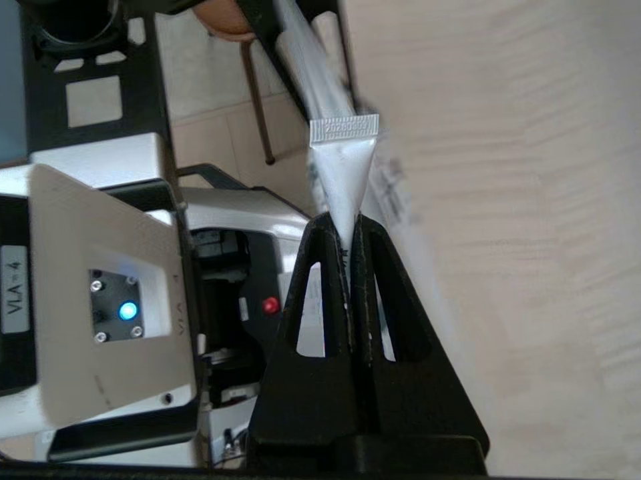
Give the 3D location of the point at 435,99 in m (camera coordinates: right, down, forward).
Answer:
(0.075, -0.092, 0.281)

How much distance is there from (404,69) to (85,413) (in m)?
0.282

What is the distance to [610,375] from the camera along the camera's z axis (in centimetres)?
24.7

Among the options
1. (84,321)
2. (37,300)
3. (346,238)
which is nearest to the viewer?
(346,238)

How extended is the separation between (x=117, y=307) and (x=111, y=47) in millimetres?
292

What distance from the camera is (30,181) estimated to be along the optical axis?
0.209 metres

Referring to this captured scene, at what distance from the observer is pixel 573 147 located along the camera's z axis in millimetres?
271

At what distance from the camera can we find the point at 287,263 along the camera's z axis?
810 mm

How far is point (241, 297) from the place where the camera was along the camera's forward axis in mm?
801

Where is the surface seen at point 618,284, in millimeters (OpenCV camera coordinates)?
(175, 26, 256)

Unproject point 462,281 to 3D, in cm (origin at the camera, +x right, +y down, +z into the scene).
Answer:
(8.5, 2.4, 26.1)

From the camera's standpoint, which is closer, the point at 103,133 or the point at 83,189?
the point at 83,189

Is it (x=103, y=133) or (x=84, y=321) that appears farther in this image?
(x=103, y=133)

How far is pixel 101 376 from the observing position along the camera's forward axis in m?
0.246

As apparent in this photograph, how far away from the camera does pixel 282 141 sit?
1.129 m

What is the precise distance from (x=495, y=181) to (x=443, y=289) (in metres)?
0.076

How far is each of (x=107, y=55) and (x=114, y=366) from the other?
1.242 ft

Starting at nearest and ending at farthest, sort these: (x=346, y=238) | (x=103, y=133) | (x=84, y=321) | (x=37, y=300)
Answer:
(x=346, y=238) < (x=37, y=300) < (x=84, y=321) < (x=103, y=133)

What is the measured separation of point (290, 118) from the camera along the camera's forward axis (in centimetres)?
114.9

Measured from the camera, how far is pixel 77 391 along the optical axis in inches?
8.59

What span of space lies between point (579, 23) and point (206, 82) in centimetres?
106.8

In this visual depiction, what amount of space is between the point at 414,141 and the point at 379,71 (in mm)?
55

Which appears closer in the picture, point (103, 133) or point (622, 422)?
point (622, 422)
